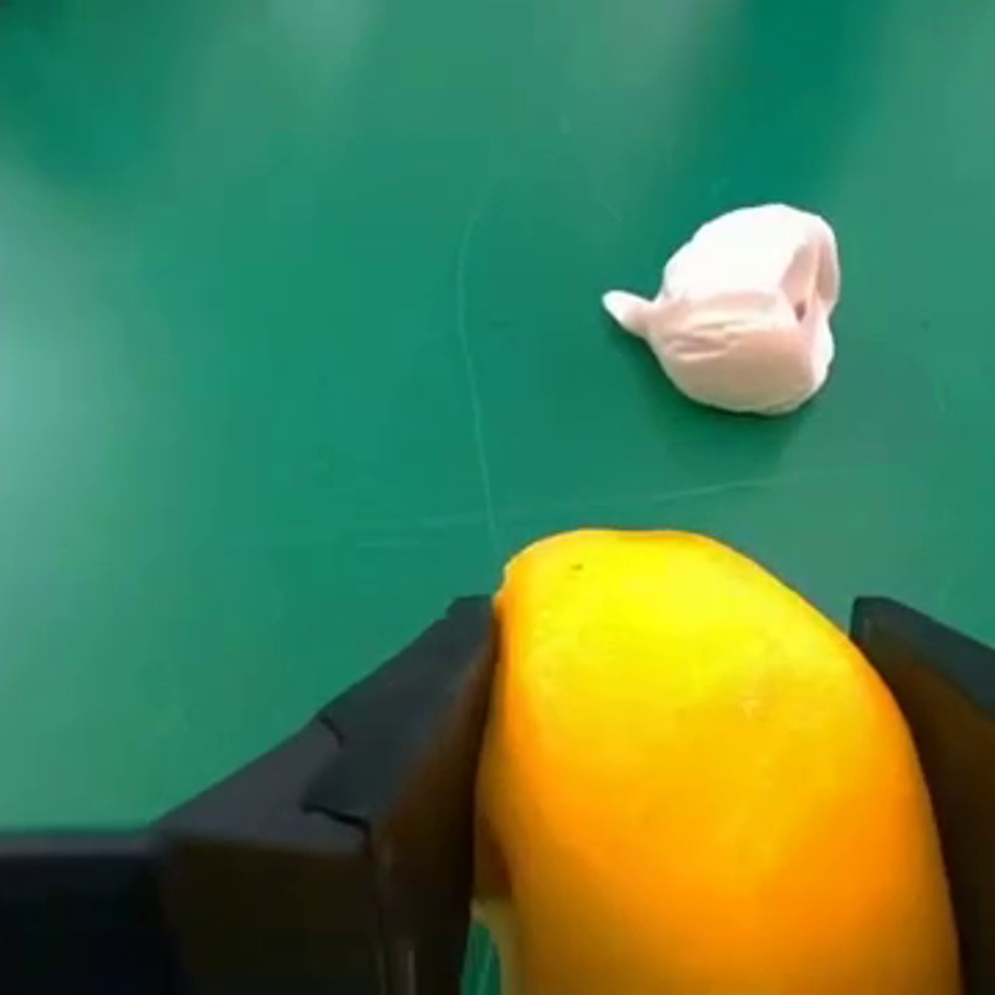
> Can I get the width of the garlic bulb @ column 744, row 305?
3.6 cm.
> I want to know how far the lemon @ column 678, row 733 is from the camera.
8.2 cm.
